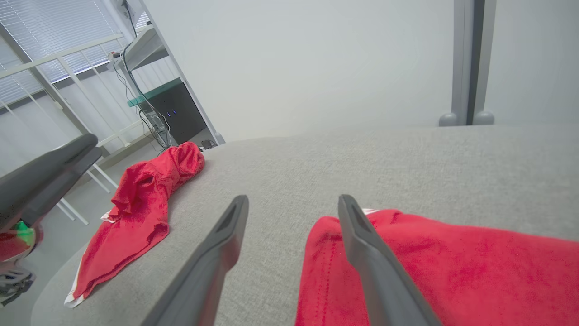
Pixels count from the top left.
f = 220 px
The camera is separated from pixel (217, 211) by 11.5 inches.
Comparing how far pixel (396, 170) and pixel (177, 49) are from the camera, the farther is pixel (177, 49).
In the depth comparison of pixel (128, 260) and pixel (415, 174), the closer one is pixel (415, 174).
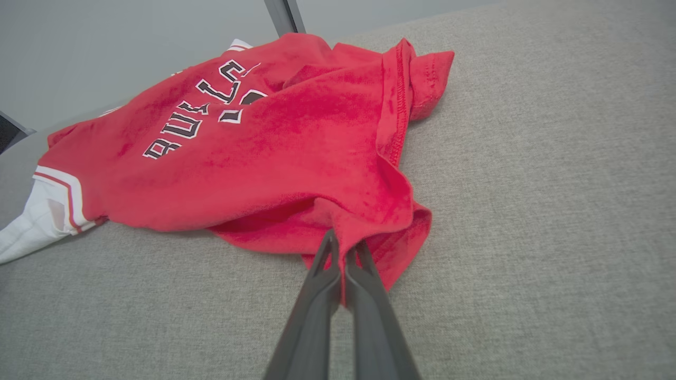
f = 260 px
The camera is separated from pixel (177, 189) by 7.7 inches.
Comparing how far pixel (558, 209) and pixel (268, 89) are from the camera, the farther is pixel (268, 89).
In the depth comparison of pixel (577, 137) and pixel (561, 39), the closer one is pixel (577, 137).
